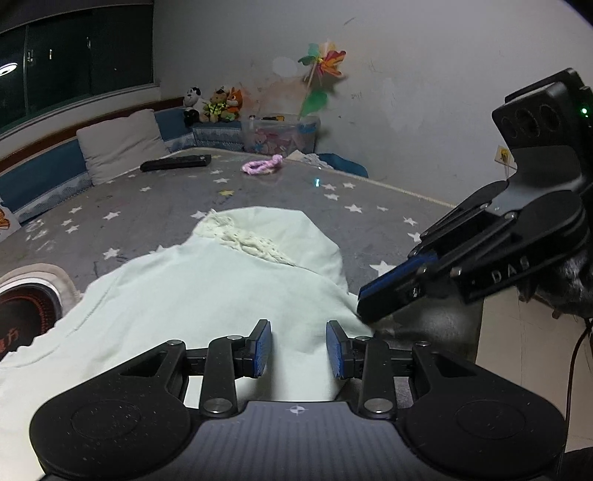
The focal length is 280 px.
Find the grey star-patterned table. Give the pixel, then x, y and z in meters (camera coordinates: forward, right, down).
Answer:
[156,200], at (0.387, -0.227, -0.094)

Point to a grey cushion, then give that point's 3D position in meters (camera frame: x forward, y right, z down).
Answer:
[119,144], at (1.374, -1.158, -0.737)

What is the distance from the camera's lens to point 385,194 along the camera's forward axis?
41.4cm

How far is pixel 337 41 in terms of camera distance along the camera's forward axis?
3.975 feet

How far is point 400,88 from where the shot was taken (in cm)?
121.0

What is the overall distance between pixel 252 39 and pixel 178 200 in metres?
1.796

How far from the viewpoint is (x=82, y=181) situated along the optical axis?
1319 mm

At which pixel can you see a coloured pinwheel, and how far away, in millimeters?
(324, 63), 1207 millimeters

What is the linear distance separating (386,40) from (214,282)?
159.2cm

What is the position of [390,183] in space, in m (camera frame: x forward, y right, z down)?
(1.534, 0.540, -0.454)

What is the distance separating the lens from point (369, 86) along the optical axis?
1.293 m

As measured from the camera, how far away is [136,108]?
1840 mm

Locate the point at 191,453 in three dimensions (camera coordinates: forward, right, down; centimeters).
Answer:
(4.1, -2.1, 3.8)

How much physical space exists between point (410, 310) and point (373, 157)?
1486 mm

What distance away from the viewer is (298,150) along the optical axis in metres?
1.497

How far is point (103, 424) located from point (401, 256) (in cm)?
28.1

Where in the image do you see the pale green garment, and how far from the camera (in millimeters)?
(208, 296), 184 millimeters

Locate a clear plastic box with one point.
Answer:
[280, 133]

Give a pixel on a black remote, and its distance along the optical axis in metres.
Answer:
(176, 163), 0.515 metres

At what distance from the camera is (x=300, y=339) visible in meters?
0.163

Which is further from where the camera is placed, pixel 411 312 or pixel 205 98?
pixel 205 98

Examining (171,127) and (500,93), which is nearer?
(500,93)

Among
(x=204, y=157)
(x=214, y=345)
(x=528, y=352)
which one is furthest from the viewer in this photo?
(x=528, y=352)
